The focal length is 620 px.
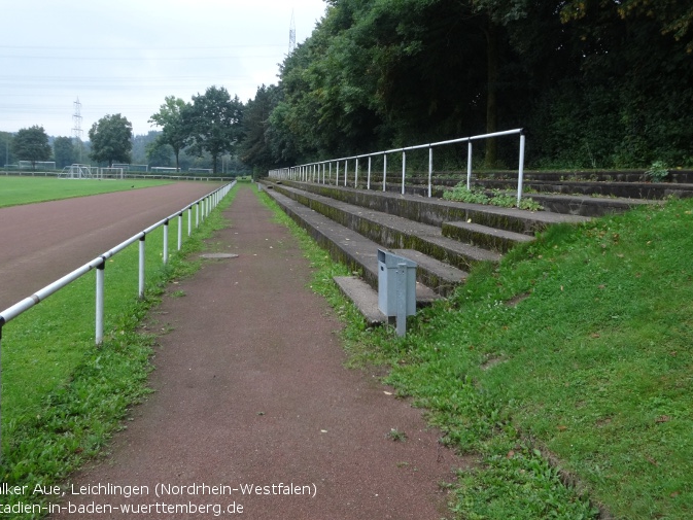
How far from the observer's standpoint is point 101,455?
357cm

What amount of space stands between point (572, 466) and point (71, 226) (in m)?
16.3

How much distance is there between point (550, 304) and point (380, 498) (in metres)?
2.33

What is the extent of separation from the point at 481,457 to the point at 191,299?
17.1 ft

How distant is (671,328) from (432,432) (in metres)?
1.60

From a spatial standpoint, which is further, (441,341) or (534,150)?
(534,150)

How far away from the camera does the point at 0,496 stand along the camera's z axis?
2989mm

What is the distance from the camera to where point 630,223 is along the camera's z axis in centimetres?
568

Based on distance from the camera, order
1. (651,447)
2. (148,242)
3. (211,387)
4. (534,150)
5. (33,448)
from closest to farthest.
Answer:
(651,447)
(33,448)
(211,387)
(148,242)
(534,150)

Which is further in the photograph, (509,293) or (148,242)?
(148,242)

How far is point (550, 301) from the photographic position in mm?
4804

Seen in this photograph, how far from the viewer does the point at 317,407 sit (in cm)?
432

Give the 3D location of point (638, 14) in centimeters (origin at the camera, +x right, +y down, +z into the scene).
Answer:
(611, -512, 1275)

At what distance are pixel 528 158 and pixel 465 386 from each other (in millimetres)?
16846

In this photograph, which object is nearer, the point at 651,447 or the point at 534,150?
the point at 651,447

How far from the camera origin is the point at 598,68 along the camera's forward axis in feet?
53.2

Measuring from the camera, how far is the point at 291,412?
421 centimetres

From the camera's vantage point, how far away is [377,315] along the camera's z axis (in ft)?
19.7

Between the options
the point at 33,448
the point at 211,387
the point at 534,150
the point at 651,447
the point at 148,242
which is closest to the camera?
the point at 651,447

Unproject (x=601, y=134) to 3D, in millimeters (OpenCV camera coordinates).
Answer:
(6821, -3355, 16312)

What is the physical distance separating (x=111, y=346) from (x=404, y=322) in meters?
2.58

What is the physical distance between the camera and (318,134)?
41782 millimetres

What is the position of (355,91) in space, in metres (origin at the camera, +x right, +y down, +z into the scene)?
(0.41, -7.31, 26.73)
